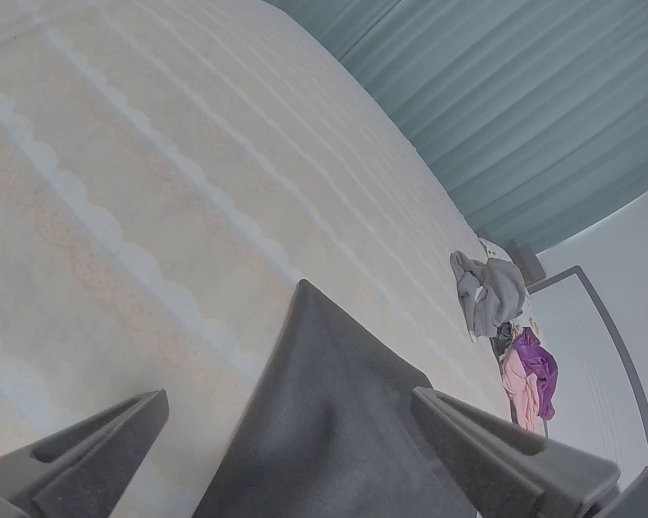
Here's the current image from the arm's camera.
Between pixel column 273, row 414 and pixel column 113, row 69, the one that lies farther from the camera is pixel column 113, row 69.
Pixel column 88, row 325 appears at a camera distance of 3.3 inches.
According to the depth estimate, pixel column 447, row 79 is 47.2 inches from the camera.
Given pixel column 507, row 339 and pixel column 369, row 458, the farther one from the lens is pixel column 507, row 339.
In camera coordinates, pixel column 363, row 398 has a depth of 6.3 inches.
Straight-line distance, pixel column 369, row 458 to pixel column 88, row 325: 6.6 inches.
